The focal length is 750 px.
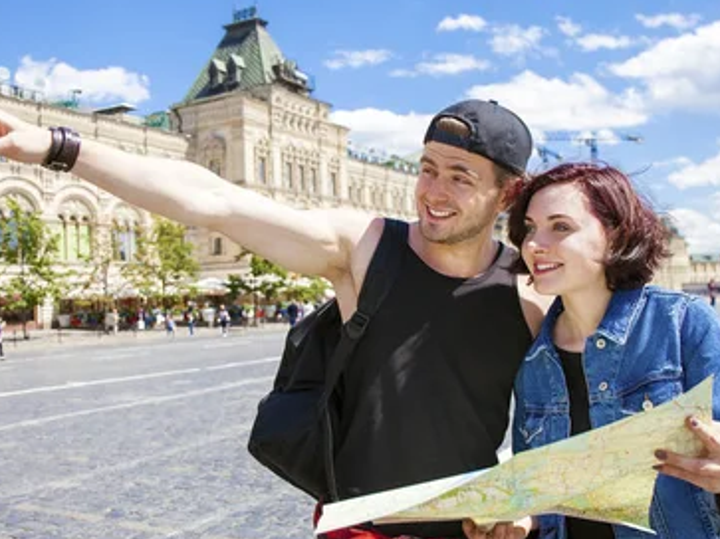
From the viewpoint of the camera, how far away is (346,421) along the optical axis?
82.5 inches

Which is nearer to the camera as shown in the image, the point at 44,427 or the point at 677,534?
the point at 677,534

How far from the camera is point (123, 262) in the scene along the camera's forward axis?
159ft

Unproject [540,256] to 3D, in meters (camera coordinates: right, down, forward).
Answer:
(0.47, -0.03, 1.97)

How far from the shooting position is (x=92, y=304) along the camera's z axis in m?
47.7

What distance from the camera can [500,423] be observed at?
86.2 inches

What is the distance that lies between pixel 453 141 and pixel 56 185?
47783 mm

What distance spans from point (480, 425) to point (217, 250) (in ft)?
190

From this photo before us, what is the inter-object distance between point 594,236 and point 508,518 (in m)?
0.79

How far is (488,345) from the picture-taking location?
6.95ft

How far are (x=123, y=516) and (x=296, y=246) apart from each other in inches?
183

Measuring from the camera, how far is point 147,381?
15.6 metres

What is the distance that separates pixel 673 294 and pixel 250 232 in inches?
45.1

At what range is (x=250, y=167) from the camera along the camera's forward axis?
189ft

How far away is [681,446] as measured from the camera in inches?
60.8

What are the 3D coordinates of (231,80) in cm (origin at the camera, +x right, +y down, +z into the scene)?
(-1067, -1566, 6167)

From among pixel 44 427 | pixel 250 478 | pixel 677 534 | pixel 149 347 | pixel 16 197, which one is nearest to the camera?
pixel 677 534

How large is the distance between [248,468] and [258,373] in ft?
30.3

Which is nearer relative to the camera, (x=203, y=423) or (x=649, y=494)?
(x=649, y=494)

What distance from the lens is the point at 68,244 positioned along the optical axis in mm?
46852

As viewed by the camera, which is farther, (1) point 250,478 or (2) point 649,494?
(1) point 250,478

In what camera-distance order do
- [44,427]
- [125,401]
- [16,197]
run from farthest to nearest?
1. [16,197]
2. [125,401]
3. [44,427]

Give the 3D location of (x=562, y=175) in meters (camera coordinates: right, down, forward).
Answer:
(0.55, -0.26, 2.07)
